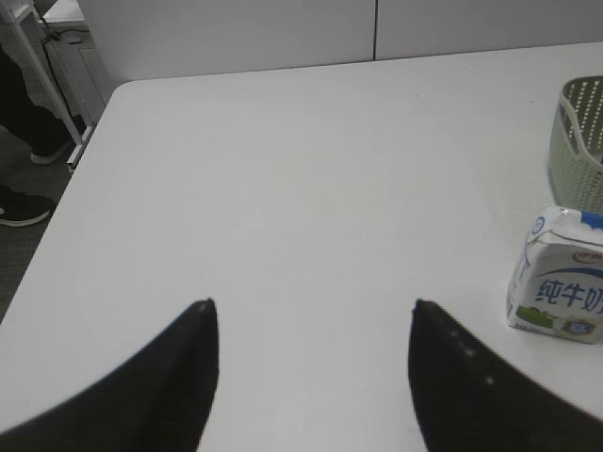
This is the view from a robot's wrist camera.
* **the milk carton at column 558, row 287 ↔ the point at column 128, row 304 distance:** 34.3 centimeters.
